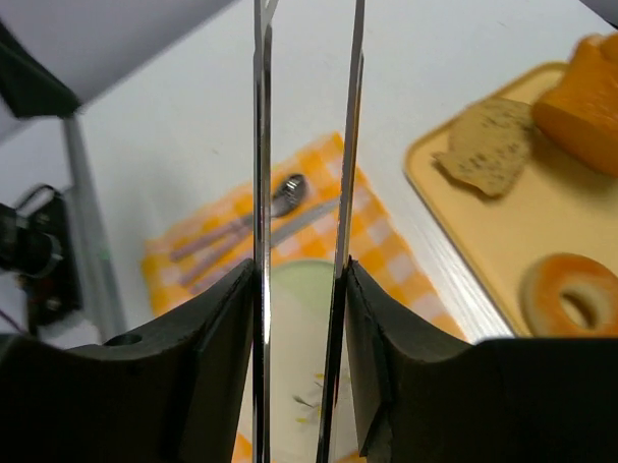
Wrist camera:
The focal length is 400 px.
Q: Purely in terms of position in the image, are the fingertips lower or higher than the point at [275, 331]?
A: higher
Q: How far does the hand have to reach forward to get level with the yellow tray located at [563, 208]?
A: approximately 18.8 cm
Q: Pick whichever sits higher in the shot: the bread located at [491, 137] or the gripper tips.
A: the bread located at [491, 137]
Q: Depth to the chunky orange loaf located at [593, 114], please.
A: approximately 31.7 cm
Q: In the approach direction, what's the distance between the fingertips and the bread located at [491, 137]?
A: approximately 26.1 cm
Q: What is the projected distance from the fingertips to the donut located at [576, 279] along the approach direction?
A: approximately 10.2 cm
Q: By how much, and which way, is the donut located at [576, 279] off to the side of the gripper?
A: right 23.3 cm
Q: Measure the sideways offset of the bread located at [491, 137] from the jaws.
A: right 19.1 cm
